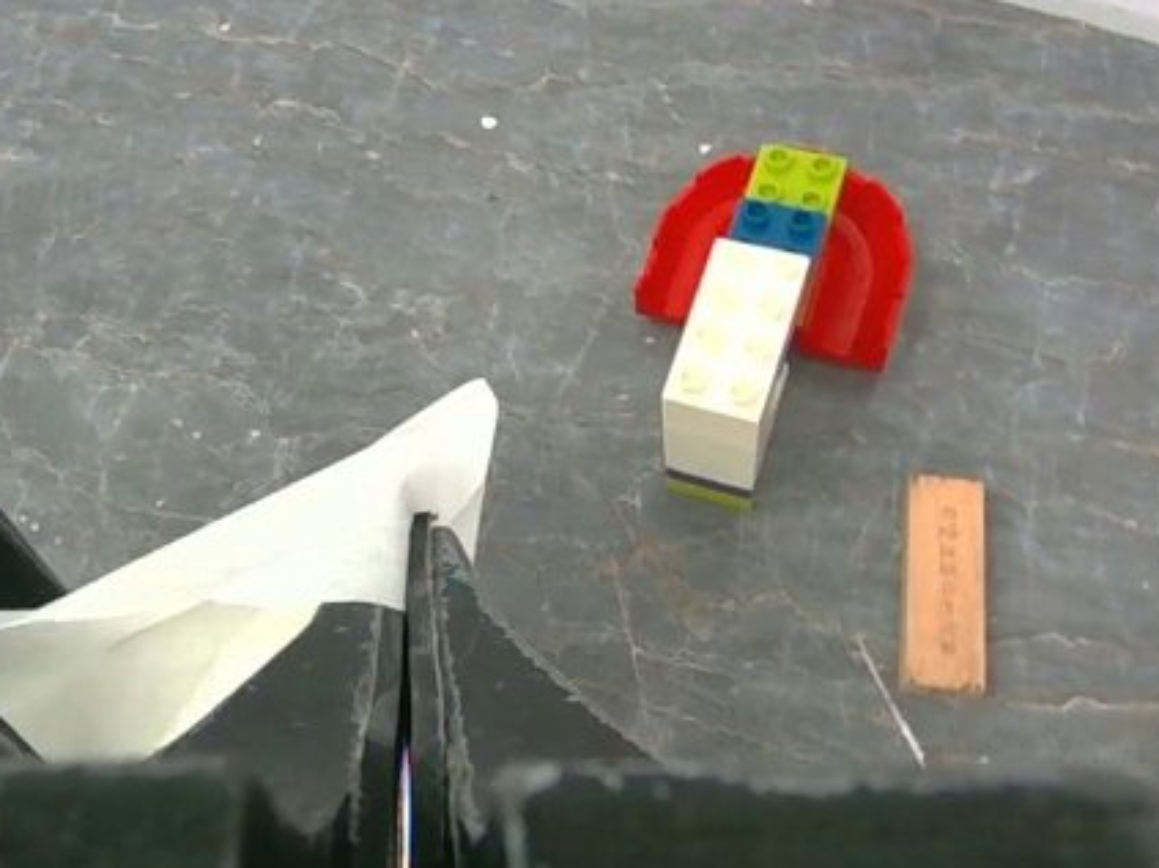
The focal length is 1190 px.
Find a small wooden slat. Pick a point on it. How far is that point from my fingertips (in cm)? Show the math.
Where the fingertips would meet: pixel (409, 550), depth ≈ 15.0 cm
Small wooden slat: pixel (946, 496), depth ≈ 40.9 cm
Ahead = object depth − fingertip depth = 40.9 − 15.0 = 25.9 cm
Right of the fingertips ≈ 18.4 cm
Down from the fingertips ≈ 1.1 cm
Distance = √(ahead² + right² + down²) = √(25.9² + 18.4² + 1.1²) = 31.8 cm
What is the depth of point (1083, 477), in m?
0.417
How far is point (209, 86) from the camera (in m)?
0.586
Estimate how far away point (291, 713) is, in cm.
8.7
